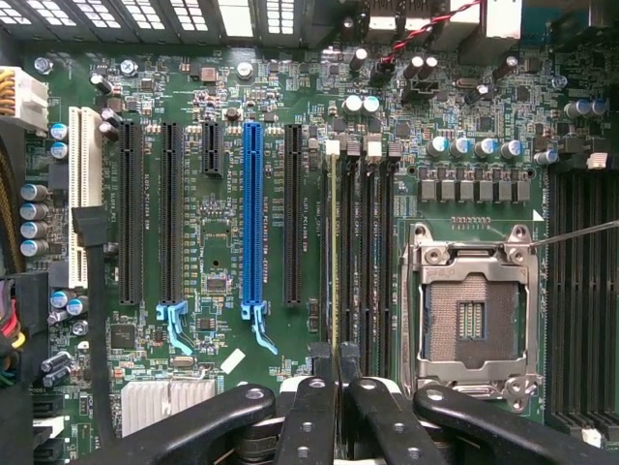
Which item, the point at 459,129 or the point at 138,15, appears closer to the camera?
the point at 138,15

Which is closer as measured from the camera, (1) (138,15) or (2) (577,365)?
(1) (138,15)

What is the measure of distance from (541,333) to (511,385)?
33mm

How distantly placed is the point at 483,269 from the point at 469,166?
56mm

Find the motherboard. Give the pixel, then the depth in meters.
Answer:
(212, 251), 0.197 meters

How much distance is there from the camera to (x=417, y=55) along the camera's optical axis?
0.662 ft

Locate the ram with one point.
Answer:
(334, 260)

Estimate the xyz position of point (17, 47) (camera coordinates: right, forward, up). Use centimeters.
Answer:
(-14.5, 18.8, 9.5)

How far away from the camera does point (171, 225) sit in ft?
0.630

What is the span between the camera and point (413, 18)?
0.187 metres

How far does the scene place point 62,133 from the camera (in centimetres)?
18.4

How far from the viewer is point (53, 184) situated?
18.7cm

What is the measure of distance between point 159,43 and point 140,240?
0.334 ft

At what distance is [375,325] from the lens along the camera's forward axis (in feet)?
0.656

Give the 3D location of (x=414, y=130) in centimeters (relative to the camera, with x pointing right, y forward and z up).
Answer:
(5.7, 20.3, 5.7)

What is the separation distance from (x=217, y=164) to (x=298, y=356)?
0.352 feet

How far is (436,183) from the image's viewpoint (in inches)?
7.89

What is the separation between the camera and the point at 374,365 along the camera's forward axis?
7.85 inches
